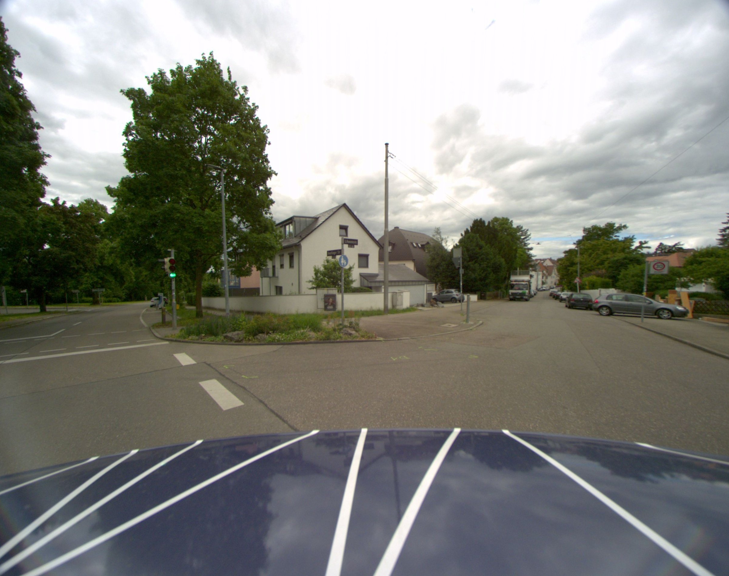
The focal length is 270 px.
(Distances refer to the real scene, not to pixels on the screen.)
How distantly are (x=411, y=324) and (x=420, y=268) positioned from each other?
29.3m

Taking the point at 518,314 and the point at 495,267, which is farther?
the point at 495,267

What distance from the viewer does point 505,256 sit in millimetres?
38068

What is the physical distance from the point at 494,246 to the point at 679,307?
25.5 m

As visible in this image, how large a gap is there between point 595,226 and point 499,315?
190 feet

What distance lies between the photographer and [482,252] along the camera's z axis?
3349 cm

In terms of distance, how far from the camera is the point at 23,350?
29.9ft

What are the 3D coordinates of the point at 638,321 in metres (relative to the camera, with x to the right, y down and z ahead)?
(14.03, 1.72, 14.01)

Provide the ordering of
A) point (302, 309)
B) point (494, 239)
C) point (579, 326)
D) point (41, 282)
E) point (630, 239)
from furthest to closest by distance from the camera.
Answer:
point (630, 239) > point (494, 239) > point (41, 282) > point (302, 309) > point (579, 326)

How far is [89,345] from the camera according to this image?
31.4 ft

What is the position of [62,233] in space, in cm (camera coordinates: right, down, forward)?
(-2050, -370, 1871)

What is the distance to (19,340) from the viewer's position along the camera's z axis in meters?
11.5

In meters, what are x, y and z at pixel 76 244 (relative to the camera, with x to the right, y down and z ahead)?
(-31.65, -4.78, 30.35)

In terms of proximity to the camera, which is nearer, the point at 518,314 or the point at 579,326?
the point at 579,326

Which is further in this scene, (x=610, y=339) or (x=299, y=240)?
(x=299, y=240)

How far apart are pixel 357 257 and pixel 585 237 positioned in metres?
50.3

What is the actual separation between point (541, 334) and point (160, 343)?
1304cm

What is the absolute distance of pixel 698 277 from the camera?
21536 mm

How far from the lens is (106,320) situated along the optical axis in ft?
66.3

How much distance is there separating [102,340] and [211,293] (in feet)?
66.5

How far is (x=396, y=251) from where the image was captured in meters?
41.3

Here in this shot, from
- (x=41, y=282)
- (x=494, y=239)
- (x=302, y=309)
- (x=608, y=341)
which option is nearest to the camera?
(x=608, y=341)

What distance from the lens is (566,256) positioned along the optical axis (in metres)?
53.9
